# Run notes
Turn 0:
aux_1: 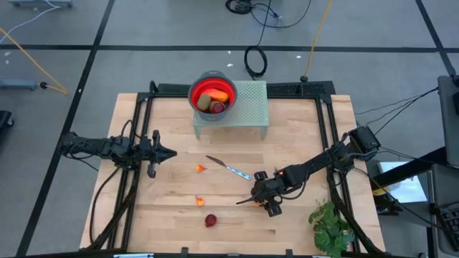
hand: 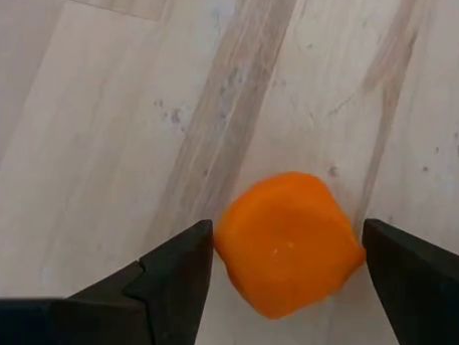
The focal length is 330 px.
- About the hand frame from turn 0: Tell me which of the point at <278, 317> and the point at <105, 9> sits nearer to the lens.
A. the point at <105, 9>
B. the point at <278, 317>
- B
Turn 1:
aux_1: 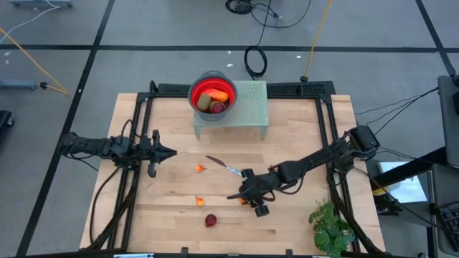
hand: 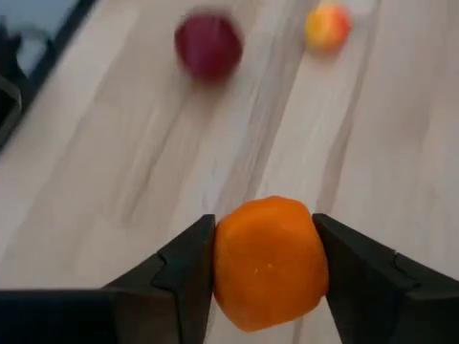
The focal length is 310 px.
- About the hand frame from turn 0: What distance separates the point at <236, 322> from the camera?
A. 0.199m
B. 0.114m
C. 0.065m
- B
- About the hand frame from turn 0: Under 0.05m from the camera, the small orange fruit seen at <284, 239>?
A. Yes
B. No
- B
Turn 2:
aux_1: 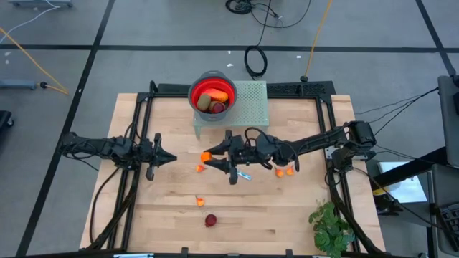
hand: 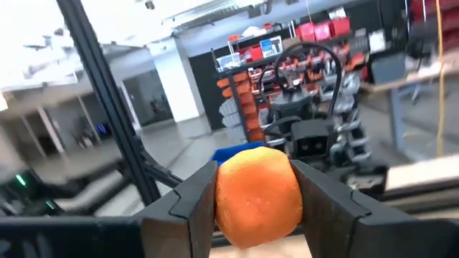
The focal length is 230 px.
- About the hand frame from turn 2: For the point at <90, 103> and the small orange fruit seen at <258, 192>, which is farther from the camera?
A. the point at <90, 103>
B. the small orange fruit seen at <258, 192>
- A
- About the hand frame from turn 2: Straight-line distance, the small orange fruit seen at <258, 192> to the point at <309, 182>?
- 0.019m.
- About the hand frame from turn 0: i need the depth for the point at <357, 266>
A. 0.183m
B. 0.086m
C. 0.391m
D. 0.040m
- B
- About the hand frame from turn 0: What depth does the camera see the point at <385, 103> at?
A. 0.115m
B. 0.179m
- A
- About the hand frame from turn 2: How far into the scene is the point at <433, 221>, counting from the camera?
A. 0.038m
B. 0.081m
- A
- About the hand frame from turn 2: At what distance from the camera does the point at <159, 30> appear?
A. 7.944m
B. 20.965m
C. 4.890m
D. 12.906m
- C
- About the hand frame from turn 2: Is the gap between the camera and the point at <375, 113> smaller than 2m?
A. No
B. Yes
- A
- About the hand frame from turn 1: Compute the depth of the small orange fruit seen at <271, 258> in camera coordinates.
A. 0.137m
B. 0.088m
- B
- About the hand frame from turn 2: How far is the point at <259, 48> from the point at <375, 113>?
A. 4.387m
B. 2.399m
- B
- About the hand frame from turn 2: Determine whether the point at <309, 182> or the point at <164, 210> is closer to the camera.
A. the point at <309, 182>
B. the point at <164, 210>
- B
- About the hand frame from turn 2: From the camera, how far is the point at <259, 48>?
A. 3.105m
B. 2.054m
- B
